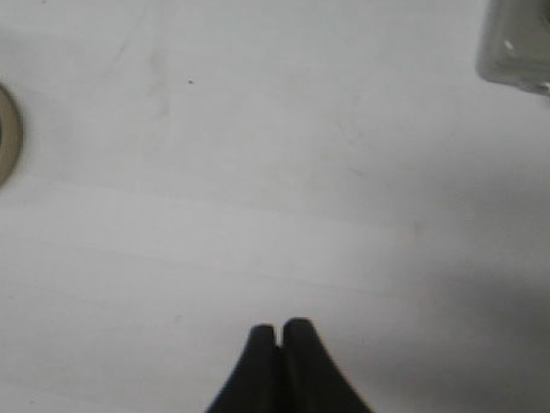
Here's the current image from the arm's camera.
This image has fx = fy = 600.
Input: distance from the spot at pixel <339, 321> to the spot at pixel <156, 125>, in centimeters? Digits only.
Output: 12.5
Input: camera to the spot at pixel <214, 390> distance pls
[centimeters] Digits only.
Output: 28.5
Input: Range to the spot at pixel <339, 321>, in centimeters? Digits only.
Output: 27.7
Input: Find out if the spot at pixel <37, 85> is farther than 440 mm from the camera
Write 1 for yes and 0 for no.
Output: 0
